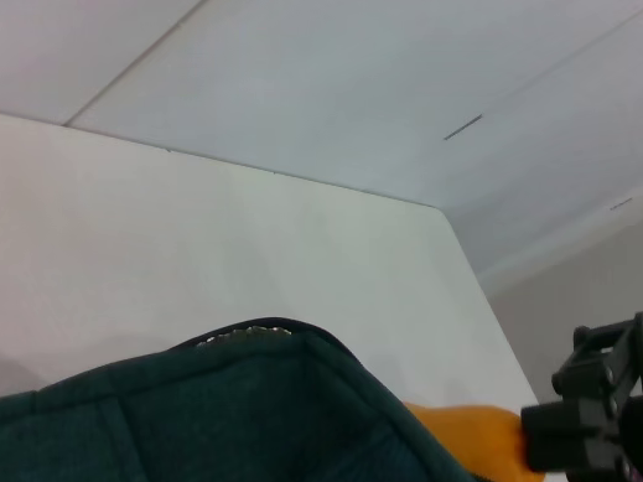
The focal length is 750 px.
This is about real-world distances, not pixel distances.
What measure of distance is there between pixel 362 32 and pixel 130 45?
0.158 m

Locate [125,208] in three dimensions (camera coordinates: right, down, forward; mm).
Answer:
(-126, -21, 490)

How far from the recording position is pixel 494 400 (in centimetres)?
81.8

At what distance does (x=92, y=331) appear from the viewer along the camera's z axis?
16.51 inches

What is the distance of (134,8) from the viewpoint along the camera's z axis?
1.327ft

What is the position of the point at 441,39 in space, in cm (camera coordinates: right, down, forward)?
(8.8, -14.8, 55.7)

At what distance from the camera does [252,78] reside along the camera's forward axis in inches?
20.06

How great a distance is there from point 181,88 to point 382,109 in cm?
19.8

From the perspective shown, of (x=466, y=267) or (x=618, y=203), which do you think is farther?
(x=618, y=203)

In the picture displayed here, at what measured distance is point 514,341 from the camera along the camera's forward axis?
1640 mm

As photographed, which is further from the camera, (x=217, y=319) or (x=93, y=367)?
(x=217, y=319)

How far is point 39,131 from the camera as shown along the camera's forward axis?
464mm

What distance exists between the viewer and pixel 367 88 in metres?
0.584

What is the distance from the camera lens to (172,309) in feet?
1.575

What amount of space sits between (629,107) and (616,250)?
744 millimetres

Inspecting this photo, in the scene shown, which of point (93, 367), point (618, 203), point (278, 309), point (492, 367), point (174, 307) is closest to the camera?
point (93, 367)

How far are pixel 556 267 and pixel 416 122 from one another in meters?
1.017

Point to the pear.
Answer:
(473, 439)
